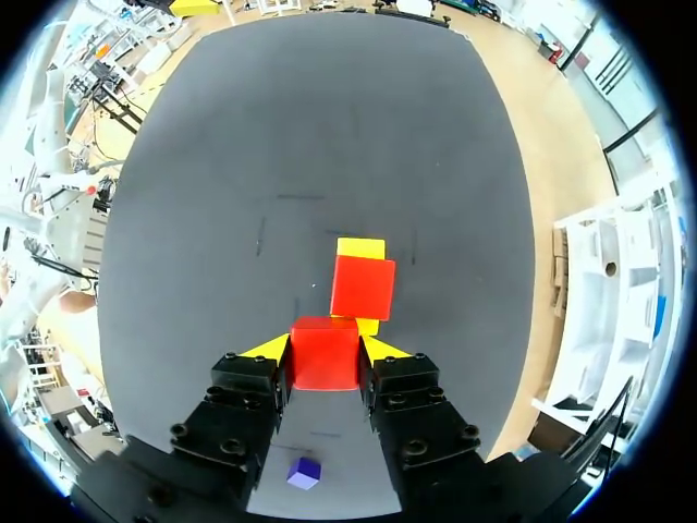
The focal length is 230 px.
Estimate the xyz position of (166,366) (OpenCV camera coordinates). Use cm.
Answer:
(-22.9, 15.4, 22.4)

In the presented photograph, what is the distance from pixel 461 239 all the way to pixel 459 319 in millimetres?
89

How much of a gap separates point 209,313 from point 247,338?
0.180 feet

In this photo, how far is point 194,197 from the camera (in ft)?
0.826

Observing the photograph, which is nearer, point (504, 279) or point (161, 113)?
point (504, 279)

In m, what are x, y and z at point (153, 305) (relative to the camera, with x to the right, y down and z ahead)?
(-0.246, 0.070, 0.236)

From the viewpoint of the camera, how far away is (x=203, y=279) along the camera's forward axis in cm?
23.7

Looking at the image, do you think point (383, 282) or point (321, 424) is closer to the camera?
point (383, 282)

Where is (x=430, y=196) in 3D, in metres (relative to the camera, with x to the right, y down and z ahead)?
(0.109, -0.064, 0.237)

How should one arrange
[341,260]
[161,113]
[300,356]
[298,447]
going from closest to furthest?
[300,356]
[341,260]
[298,447]
[161,113]

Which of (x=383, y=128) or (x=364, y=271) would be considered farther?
(x=383, y=128)

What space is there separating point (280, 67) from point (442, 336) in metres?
0.449

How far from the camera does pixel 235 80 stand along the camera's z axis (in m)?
0.280

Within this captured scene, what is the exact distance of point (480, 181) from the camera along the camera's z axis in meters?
0.236

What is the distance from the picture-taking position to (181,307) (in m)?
0.234

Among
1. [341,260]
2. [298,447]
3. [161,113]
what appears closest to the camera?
[341,260]

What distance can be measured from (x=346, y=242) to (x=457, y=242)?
15.4cm

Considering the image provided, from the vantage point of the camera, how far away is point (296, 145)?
9.96 inches

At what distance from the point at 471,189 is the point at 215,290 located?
324 mm

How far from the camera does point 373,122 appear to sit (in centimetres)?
25.3

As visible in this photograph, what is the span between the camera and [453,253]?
227 mm

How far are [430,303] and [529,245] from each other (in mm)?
168

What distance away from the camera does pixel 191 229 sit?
0.808 feet
